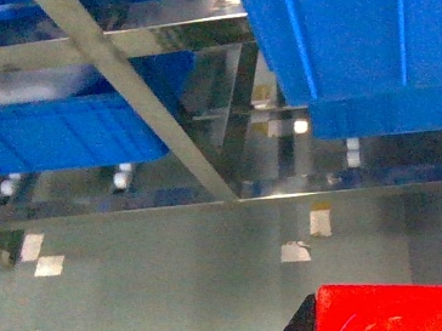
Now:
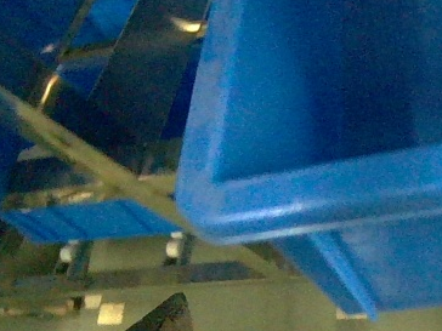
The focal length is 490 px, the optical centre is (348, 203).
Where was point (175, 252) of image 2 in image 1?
[123, 183]
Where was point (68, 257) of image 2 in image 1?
[9, 191]
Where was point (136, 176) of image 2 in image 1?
[102, 29]
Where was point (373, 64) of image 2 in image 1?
out of view
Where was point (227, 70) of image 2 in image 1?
out of view
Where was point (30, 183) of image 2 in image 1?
out of view
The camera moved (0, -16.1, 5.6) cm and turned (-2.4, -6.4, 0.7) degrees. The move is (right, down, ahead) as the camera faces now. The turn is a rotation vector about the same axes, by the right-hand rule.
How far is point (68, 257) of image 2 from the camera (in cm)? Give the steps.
Same point in image 1: (9, 191)
Lens distortion: small
Corrected for the turn = (9, 191) rotated by (2.4, 6.4, -0.7) degrees = (84, 175)
Disparity in y = 175 - 257 = -82 px
Pixels from centre = 175 - 203 = -28 px
Depth = (focal length * move down - pixels from centre * move ahead) / disparity = (490 * (-16.1) - (-28) * 5.6) / (-82) = (-7889 - (-156.8)) / (-82) = -7732.2 / (-82) = 94.3 cm
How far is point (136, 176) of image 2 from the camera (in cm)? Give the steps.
Same point in image 1: (102, 29)
Lens distortion: small
Corrected for the turn = (102, 29) rotated by (2.4, 6.4, -0.7) degrees = (162, 17)
Disparity in y = 17 - 176 = -159 px
Pixels from centre = 17 - 203 = -186 px
Depth = (focal length * move down - pixels from centre * move ahead) / disparity = (490 * (-16.1) - (-186) * 5.6) / (-159) = (-7889 - (-1041.6)) / (-159) = -6847.4 / (-159) = 43.1 cm
